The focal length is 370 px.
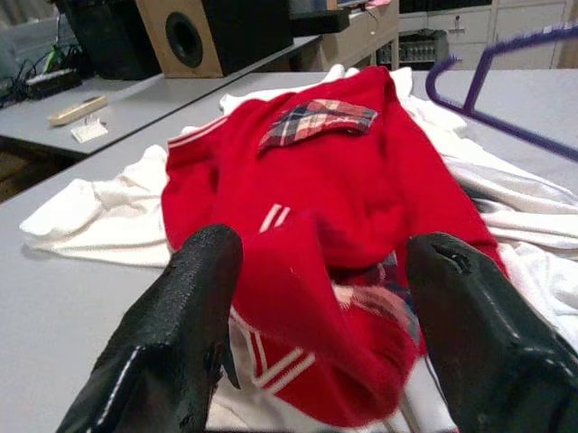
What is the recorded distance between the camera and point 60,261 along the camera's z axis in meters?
0.347

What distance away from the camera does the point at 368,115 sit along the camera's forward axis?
0.971ft

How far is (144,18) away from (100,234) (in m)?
0.685

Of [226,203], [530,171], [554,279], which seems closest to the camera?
[554,279]

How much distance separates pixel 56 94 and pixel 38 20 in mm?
272

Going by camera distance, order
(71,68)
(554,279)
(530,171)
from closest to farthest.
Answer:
(554,279) → (530,171) → (71,68)

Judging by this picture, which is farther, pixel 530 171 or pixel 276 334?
pixel 530 171

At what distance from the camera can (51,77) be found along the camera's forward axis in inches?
39.72

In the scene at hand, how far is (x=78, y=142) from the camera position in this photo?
634 millimetres

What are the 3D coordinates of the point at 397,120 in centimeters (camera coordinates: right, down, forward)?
(9.2, -8.5, 32.1)

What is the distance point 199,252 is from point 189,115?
604 mm

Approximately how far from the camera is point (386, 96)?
1.179 ft

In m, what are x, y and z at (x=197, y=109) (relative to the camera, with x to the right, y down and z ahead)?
(-0.167, -0.193, 0.659)

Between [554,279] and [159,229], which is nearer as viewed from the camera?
[554,279]

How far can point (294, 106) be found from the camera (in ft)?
1.057

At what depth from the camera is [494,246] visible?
0.622 ft

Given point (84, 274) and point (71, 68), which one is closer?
point (84, 274)

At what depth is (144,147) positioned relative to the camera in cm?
55.5

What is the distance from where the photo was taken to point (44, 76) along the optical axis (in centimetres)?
102.5

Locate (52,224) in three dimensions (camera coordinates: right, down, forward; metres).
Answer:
(-0.242, 0.006, 0.376)

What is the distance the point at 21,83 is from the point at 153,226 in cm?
102.3

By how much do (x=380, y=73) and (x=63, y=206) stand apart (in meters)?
0.360
